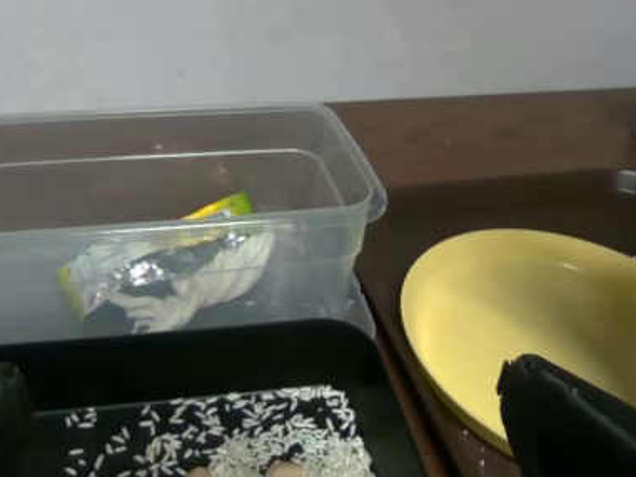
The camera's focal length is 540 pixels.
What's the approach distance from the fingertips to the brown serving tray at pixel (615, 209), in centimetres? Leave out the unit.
31.4

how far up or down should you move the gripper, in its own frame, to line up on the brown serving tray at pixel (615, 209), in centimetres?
down: 12.8

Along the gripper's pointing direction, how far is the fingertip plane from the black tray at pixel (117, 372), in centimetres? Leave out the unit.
12.8

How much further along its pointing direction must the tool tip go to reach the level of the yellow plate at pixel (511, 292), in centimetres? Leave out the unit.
21.4

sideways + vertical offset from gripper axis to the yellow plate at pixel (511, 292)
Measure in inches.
right: 6.3, down: 5.4

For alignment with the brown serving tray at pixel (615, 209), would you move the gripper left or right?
right

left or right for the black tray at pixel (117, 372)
left

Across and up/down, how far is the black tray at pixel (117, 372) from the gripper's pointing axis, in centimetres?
left: 7.0, down: 12.1

